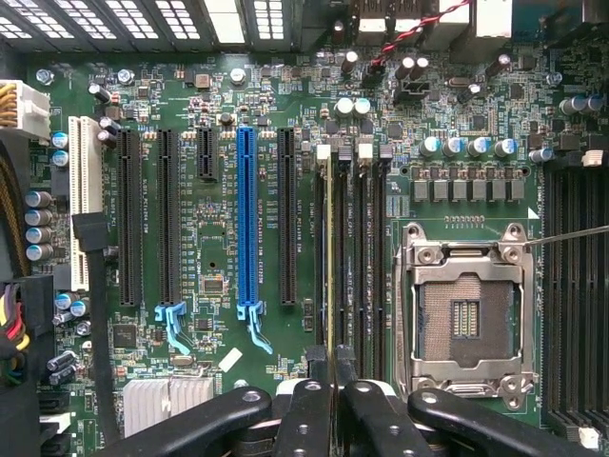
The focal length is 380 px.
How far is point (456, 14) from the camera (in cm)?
17.2
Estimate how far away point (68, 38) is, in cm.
18.1
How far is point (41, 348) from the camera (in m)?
0.185
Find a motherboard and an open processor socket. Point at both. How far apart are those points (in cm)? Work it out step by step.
Motherboard: at (220, 248), depth: about 19.9 cm
Open processor socket: at (466, 319), depth: about 20.0 cm
Gap in the image plane: about 13.7 cm
Depth gap = 20.0 - 19.9 = 0.1 cm
Total distance = sqrt(gap in the image plane^2 + depth gap^2) = sqrt(13.7^2 + 0.1^2) = 13.7 cm
